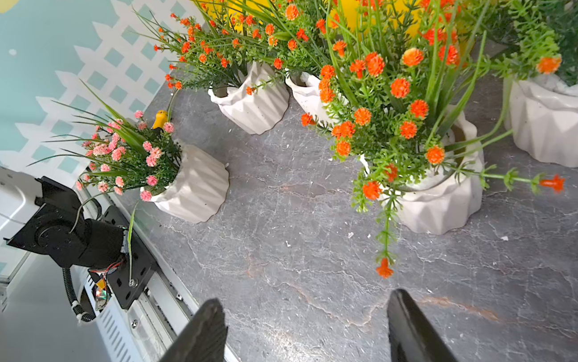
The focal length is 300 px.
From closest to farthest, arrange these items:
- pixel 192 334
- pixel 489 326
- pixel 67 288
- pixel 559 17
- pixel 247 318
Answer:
1. pixel 192 334
2. pixel 559 17
3. pixel 489 326
4. pixel 247 318
5. pixel 67 288

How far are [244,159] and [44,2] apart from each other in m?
0.503

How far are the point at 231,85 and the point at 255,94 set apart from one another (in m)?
0.039

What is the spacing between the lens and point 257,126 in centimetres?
41.8

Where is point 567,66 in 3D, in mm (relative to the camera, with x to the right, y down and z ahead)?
(160, -61, 161)

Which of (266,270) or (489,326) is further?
(266,270)

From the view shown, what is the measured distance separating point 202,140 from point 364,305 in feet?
1.175

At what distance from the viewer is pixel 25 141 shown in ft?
2.020

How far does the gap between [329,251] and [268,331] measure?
98mm

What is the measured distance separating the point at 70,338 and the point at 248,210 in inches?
13.91

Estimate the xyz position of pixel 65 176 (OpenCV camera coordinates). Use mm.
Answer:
(-495, -13, 687)

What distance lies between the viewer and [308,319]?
304mm

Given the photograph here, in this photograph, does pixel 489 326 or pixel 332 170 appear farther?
pixel 332 170

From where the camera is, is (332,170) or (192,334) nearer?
(192,334)

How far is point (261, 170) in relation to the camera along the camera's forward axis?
0.411 metres

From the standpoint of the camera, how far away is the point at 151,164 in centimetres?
31.0

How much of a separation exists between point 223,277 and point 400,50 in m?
0.307

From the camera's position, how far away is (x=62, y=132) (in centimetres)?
65.0

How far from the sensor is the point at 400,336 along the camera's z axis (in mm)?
87

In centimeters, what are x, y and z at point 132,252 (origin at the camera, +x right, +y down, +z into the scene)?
(-24.0, 9.9, 48.1)

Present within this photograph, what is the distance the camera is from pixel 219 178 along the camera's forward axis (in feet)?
1.374

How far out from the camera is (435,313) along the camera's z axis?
24.9 centimetres

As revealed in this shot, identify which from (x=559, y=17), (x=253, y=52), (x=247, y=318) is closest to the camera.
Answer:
(x=559, y=17)
